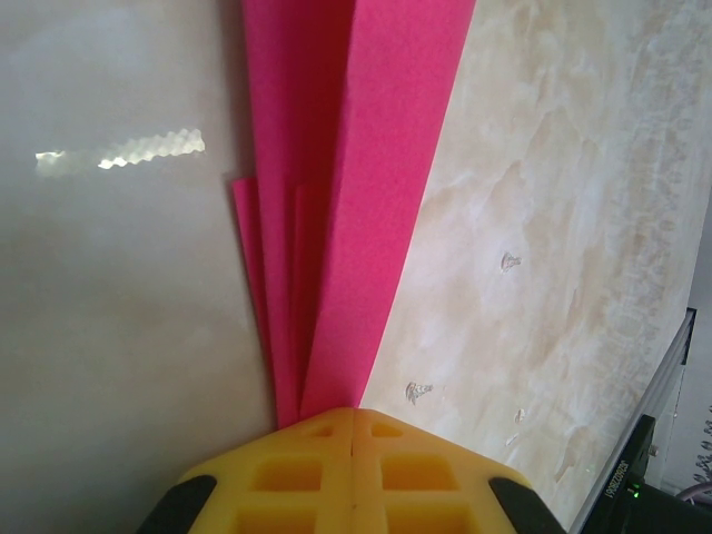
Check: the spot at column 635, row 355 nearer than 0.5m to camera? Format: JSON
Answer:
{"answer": true}
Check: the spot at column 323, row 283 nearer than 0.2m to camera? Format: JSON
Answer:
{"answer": true}
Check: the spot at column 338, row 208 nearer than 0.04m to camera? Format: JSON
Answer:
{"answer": false}
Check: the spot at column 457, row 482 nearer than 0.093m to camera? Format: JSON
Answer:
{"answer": true}
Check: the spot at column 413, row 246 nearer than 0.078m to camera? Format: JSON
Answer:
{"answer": false}
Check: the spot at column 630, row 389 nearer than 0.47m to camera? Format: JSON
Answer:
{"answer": true}
